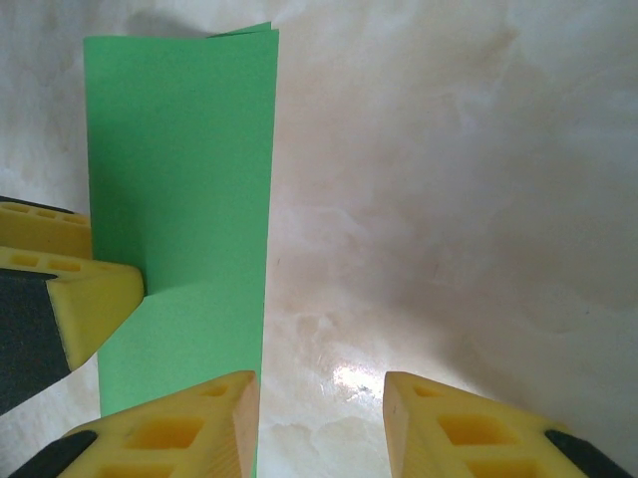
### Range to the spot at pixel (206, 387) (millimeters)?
It's roughly 81 mm from the lens.

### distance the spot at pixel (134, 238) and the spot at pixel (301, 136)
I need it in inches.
Approximately 3.7 in.

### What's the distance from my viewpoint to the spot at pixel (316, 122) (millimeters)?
That's 118 mm.

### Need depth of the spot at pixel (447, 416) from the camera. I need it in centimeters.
Depth: 7.0 cm.

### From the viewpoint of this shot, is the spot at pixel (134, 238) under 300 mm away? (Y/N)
Y.

